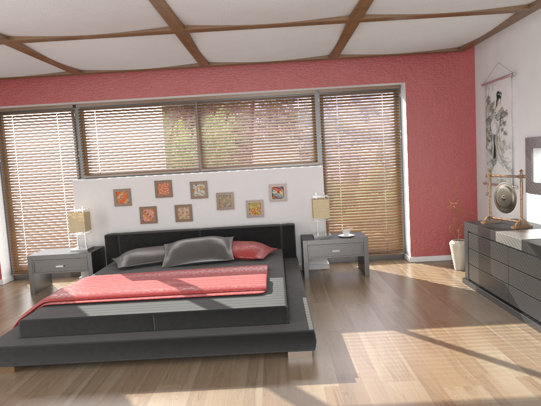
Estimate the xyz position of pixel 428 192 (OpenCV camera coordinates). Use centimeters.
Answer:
(186, -13, 550)

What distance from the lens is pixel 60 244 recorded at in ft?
18.9

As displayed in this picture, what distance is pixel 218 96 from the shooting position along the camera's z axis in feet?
18.3

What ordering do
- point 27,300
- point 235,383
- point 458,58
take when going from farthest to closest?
1. point 458,58
2. point 27,300
3. point 235,383

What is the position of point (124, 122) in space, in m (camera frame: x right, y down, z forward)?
(-1.74, -0.96, 5.61)

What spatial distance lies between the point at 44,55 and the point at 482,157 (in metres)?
4.66

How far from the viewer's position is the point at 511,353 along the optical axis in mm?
2956

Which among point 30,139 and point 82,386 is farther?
point 30,139

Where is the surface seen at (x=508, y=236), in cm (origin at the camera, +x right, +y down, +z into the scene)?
(186, 26, 366)

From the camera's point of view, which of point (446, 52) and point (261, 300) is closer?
point (261, 300)

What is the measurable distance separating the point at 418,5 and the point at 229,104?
2723 mm

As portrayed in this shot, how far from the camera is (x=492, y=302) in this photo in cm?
396

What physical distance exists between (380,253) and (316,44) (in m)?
2.68

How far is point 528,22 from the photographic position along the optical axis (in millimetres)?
4216

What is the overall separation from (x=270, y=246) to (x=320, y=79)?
2.00 meters

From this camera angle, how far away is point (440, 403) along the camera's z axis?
2422 millimetres

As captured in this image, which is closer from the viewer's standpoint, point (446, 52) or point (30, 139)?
point (446, 52)

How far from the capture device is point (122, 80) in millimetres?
5407

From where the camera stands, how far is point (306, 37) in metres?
4.09

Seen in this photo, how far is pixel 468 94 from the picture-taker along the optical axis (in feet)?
17.7

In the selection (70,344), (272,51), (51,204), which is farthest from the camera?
(51,204)

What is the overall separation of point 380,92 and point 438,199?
144cm

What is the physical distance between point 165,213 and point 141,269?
39.3 inches
